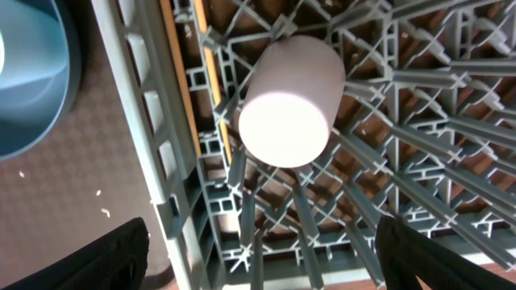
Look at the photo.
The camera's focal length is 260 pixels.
Would swinging the camera left bring the light blue cup seen at (33, 47) closer to the middle of the image?
A) yes B) no
A

If you push the blue plate seen at (36, 101) toward the centre of the photo, on which side of it are you, left or right?
A) right B) left
B

